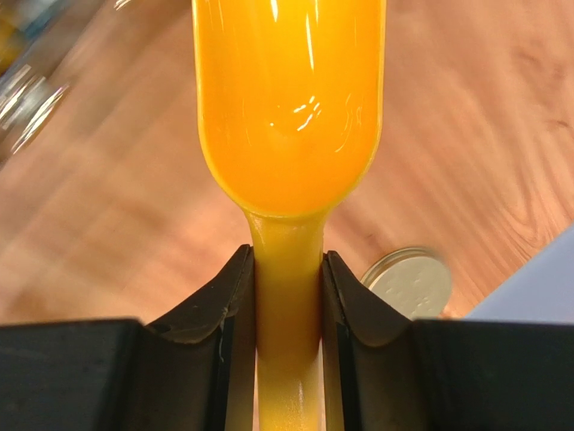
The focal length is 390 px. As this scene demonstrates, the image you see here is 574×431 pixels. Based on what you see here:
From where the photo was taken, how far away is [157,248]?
25.7 centimetres

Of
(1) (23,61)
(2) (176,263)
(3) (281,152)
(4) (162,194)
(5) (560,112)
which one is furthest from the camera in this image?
(5) (560,112)

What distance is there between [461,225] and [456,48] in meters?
0.139

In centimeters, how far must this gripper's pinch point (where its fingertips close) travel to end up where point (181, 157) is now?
12.0

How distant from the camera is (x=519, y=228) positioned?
1.095 ft

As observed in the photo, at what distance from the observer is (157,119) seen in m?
0.223

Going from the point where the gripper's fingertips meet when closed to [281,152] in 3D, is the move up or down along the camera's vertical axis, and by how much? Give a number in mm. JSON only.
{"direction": "up", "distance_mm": 34}

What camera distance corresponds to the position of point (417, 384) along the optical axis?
0.040 meters

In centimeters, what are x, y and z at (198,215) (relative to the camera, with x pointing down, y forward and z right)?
(0.0, 25.4, -5.8)

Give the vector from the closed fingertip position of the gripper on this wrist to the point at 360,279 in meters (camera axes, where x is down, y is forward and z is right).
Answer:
(0.035, 0.164, 0.059)

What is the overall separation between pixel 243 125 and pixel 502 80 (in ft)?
0.801

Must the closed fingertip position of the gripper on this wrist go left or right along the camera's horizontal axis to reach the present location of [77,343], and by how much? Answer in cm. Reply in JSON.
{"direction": "left", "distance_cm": 2.0}

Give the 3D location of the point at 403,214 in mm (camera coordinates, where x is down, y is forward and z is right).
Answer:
(-1, 295, 90)

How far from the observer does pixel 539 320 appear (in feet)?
1.285

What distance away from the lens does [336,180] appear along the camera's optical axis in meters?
0.106

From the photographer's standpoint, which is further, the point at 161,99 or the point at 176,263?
the point at 176,263

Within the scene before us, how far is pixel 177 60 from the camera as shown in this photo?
0.213m

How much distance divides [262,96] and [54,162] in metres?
0.172

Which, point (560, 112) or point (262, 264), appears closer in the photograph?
point (262, 264)

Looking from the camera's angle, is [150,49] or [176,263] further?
[176,263]

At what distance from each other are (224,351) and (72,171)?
0.198 meters

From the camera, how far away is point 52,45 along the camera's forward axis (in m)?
0.196

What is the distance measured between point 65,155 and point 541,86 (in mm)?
324

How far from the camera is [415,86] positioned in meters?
0.255

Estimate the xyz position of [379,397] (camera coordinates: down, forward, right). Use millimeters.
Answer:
(26, 55, 13)

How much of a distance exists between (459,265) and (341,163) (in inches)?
10.69

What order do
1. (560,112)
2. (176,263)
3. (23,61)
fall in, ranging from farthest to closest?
(560,112), (176,263), (23,61)
